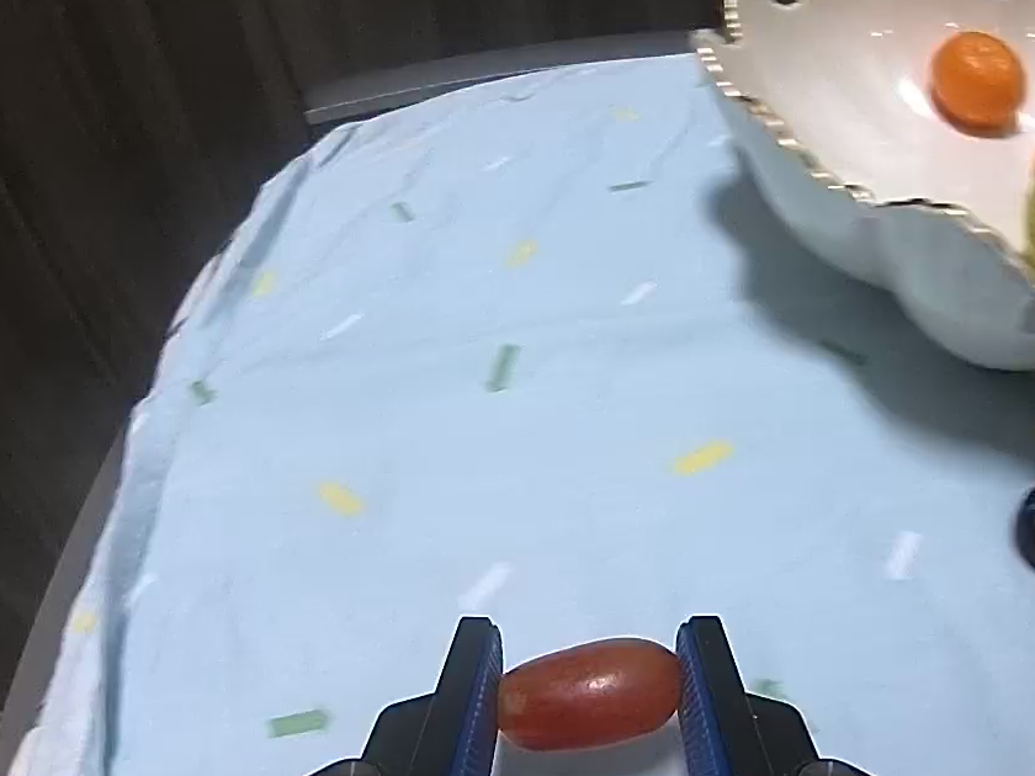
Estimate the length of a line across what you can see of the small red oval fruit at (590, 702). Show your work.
True size ≈ 1.6 cm
Opposite edges: (583, 644), (596, 746)
Apparent size = √((596 − 583)² + (746 − 644)²) = 103 px
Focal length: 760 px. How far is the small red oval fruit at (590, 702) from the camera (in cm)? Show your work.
Depth = focal length × true size / apparent size = 760 × 1.6 / 103 = 11.8 cm
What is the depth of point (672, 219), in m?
0.26
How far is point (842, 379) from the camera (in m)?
0.20
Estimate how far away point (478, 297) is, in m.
0.24
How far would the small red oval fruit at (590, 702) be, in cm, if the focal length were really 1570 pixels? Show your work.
Depth = focal length × true size / apparent size = 1570 × 1.6 / 103 = 24.4 cm
